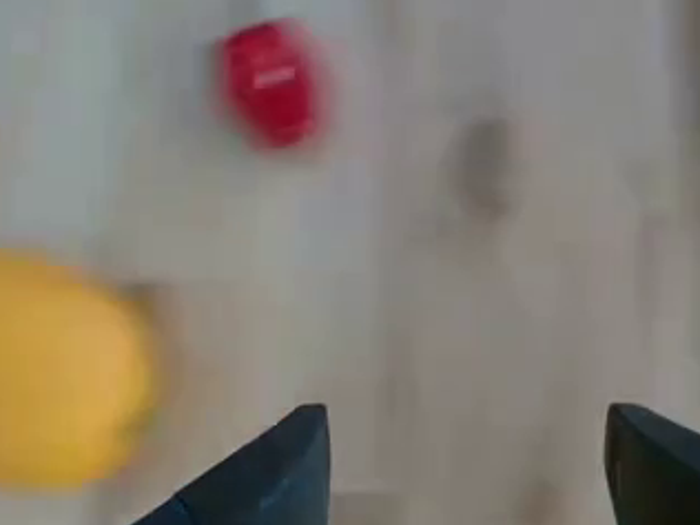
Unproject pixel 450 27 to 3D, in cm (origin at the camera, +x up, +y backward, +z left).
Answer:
(7.4, -23.1, -3.3)

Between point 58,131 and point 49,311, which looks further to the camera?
point 58,131

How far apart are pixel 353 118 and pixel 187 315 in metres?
0.079

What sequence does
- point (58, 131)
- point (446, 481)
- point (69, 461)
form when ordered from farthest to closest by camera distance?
1. point (58, 131)
2. point (446, 481)
3. point (69, 461)

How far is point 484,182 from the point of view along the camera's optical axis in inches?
8.76

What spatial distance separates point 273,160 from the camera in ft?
0.743

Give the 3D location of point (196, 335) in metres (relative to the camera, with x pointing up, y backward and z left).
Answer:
(-0.022, -0.218, 0.045)

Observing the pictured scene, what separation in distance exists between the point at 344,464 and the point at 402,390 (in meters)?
0.027

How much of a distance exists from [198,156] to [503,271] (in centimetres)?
10.0

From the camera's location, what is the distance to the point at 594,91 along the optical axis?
0.226 m

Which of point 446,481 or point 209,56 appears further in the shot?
point 209,56

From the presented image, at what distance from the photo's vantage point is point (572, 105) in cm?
22.5

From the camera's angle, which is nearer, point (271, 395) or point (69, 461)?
point (69, 461)

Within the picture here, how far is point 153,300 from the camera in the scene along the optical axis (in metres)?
0.221

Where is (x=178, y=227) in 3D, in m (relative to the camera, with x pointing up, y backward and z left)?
(0.010, -0.224, 0.051)

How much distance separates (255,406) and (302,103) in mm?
90

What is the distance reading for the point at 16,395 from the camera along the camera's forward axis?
170 mm

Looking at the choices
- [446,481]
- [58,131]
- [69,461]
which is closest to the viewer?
[69,461]

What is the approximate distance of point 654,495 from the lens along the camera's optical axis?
3.31 inches

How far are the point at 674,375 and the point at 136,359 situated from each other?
0.509ft

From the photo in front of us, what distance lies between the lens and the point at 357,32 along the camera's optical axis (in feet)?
0.763

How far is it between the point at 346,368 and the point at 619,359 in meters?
0.083

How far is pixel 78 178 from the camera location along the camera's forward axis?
0.749 ft
